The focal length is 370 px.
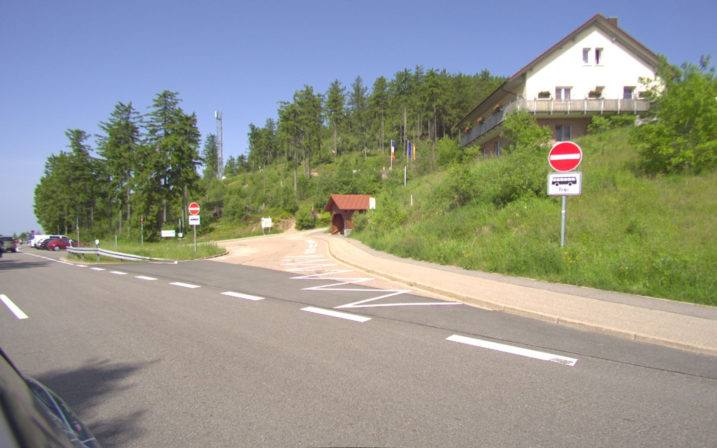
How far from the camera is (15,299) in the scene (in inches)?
338

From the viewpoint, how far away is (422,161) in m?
48.3

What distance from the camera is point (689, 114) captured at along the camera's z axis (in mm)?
13668

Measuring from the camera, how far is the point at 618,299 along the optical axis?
6471mm

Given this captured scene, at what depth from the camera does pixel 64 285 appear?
1117 cm

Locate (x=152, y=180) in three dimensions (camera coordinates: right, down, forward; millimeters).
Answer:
(-26440, -5462, 49102)

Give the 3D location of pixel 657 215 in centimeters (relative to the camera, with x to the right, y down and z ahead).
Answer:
(903, -21, 1106)

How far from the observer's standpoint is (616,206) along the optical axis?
12.5m

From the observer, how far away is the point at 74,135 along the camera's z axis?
76807mm

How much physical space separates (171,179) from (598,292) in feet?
177

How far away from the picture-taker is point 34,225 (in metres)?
74.9

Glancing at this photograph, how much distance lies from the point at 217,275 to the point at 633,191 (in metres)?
14.7

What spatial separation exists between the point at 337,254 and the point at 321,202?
132 feet

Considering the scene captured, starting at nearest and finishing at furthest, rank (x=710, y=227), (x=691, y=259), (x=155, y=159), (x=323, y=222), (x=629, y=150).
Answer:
1. (x=691, y=259)
2. (x=710, y=227)
3. (x=629, y=150)
4. (x=155, y=159)
5. (x=323, y=222)

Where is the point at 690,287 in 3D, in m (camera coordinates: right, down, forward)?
(5.89, 1.09, 6.50)

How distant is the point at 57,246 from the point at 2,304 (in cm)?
4365

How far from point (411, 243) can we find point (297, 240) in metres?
26.3

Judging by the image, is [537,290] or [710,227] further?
[710,227]

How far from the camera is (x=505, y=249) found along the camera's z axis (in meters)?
10.8

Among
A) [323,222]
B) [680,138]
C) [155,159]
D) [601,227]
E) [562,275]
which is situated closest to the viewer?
[562,275]

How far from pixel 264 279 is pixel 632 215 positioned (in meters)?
11.2

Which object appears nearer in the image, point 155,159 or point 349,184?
point 155,159

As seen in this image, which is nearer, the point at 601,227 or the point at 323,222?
the point at 601,227
